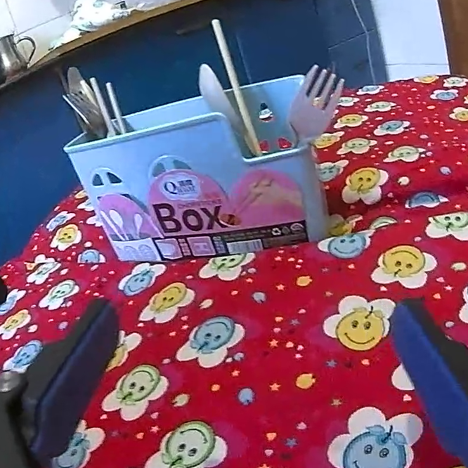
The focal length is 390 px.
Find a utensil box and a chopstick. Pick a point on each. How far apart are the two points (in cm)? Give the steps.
Utensil box: at (176, 188), depth ≈ 27.1 cm
Chopstick: at (250, 127), depth ≈ 27.8 cm
Offset across the image ≈ 6.8 cm
Depth offset = 27.8 - 27.1 = 0.7 cm
Total distance = √(offset across the image² + depth offset²) = √(6.8² + 0.7²) = 6.8 cm
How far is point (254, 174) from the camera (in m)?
0.26
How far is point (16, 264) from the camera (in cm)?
38.2
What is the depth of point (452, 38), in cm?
121.3
